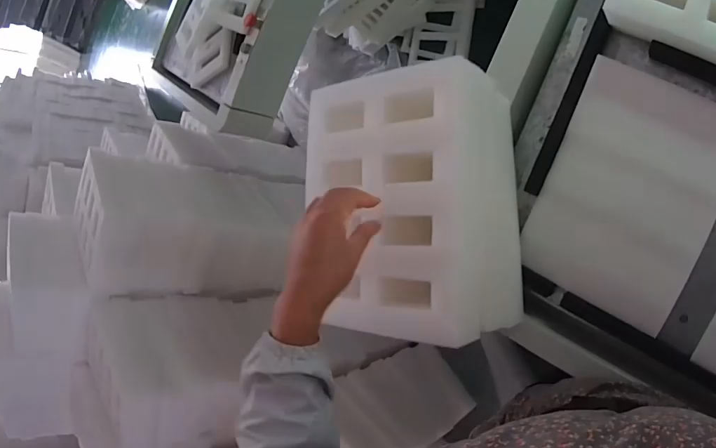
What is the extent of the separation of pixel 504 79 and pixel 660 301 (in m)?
0.377

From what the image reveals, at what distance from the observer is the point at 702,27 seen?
0.353m

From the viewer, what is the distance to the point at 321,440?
37.4cm

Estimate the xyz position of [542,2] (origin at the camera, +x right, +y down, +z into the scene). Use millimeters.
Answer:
(254, -324, 525)

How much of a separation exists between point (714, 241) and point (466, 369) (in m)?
1.189

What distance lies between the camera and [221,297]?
1.220m

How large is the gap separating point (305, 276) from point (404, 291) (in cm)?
12.7

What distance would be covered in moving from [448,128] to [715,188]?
13.41 inches

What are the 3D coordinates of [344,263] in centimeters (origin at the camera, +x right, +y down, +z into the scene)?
(-1.3, 3.6, 40.1)

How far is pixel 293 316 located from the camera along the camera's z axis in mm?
384

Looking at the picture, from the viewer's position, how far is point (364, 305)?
50.5 centimetres

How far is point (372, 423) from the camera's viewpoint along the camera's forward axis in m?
1.221

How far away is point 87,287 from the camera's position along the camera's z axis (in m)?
0.939

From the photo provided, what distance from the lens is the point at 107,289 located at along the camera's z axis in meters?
0.958

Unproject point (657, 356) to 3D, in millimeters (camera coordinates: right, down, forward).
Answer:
(378, 180, 443)

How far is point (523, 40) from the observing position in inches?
21.63
